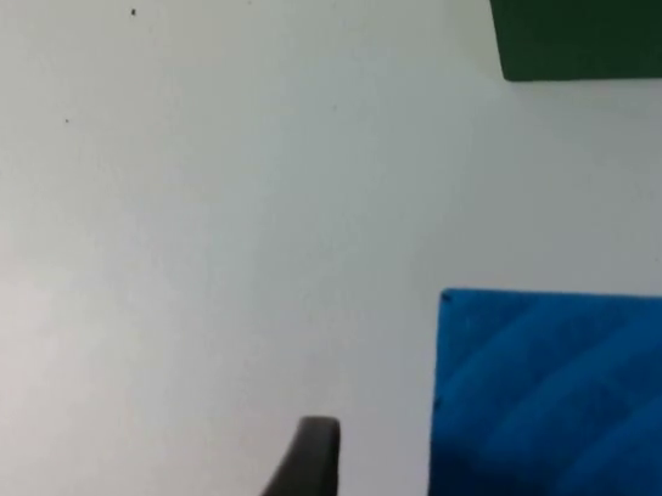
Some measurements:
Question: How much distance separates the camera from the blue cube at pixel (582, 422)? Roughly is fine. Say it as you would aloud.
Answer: twelve centimetres

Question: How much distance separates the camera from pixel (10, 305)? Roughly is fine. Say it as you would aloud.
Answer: twenty-three centimetres

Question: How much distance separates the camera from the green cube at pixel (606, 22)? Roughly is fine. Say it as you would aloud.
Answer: sixteen centimetres

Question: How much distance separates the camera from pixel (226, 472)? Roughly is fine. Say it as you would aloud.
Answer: nineteen centimetres

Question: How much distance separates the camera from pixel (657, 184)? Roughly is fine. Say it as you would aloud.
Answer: eighteen centimetres

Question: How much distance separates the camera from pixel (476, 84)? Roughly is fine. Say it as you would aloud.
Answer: twenty centimetres

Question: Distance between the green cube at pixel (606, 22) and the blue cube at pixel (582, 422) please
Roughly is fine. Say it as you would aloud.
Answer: nine centimetres

